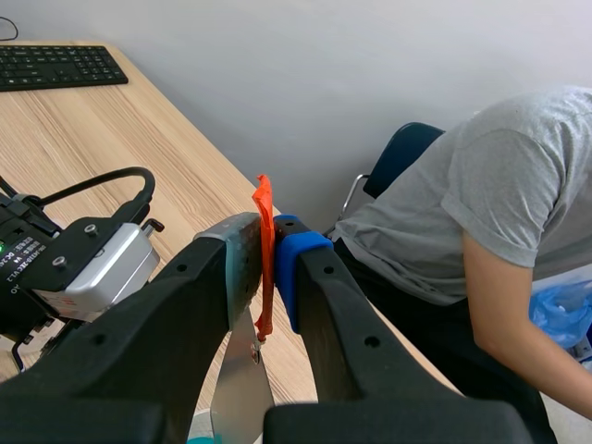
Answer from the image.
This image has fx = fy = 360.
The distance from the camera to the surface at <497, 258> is 56.1 centimetres.
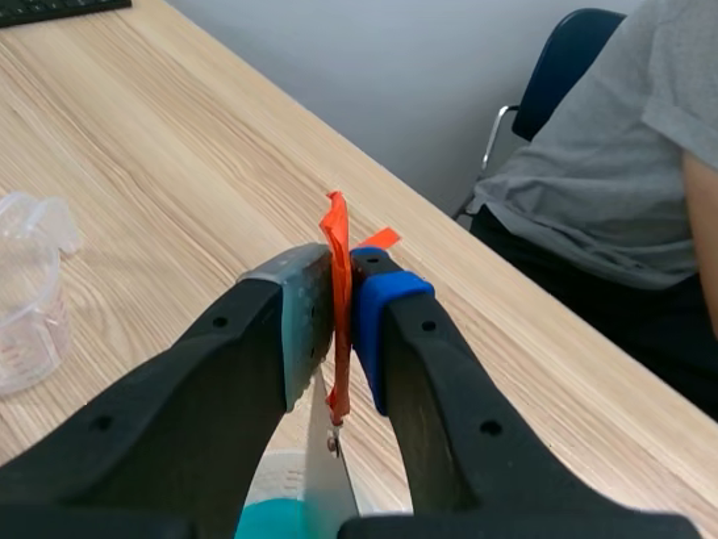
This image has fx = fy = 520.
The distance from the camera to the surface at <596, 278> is 71.7 centimetres.
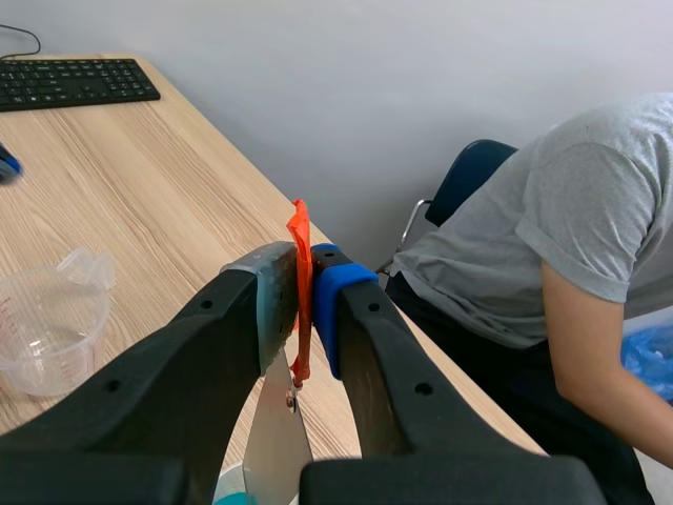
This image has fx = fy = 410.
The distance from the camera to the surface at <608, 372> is 55.8 centimetres.
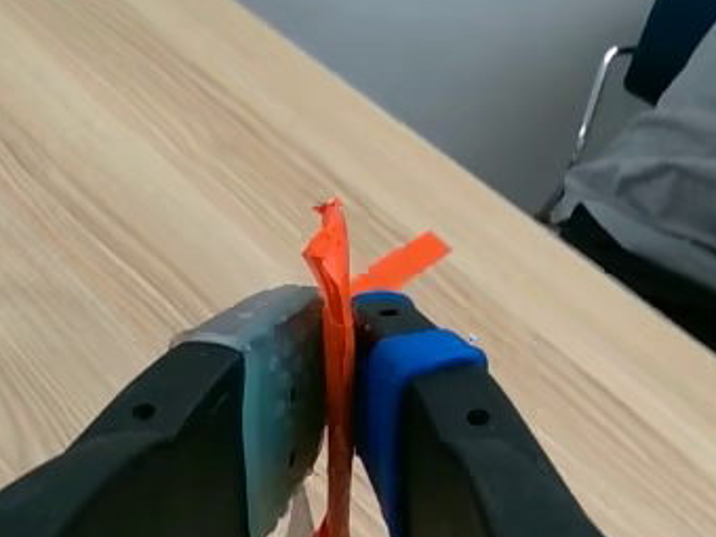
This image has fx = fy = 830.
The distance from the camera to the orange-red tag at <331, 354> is 12.0 centimetres.
